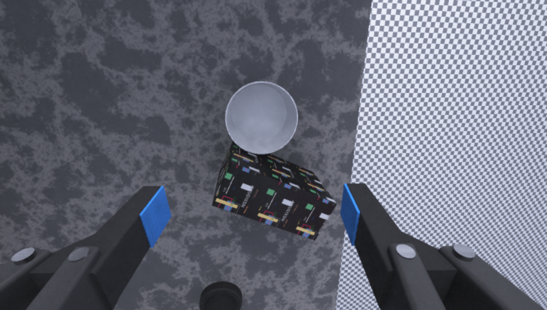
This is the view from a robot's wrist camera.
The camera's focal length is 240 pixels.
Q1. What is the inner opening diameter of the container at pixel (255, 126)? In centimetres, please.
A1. 10.4

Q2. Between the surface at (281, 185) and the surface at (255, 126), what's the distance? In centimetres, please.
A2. 13.3

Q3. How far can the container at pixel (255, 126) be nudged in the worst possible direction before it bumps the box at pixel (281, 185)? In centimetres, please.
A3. 0.4

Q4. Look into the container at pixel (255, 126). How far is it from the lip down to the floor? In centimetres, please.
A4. 5.7

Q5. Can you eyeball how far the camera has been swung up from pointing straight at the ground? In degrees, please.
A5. 20

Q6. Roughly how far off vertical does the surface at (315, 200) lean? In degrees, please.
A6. 89

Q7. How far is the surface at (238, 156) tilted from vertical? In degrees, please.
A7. 0

